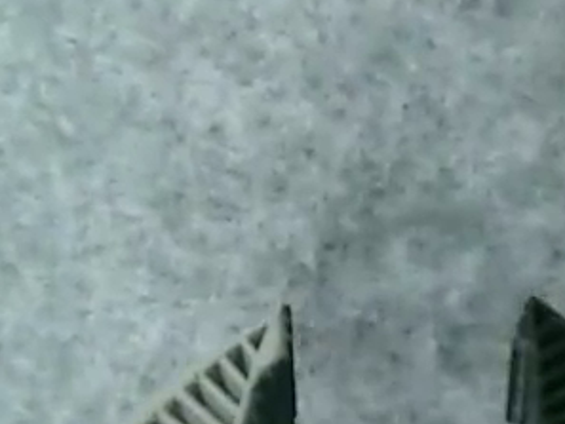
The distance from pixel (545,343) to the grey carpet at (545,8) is 6.3 centimetres.
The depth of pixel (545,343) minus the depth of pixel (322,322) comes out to -4.8 centimetres.
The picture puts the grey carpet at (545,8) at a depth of 14.5 centimetres.
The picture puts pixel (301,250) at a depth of 15.8 centimetres.
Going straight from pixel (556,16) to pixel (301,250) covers 6.1 centimetres.
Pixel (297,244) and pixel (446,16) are 4.8 centimetres apart.
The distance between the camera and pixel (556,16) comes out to 14.5 centimetres.
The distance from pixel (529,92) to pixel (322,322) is 5.6 centimetres.
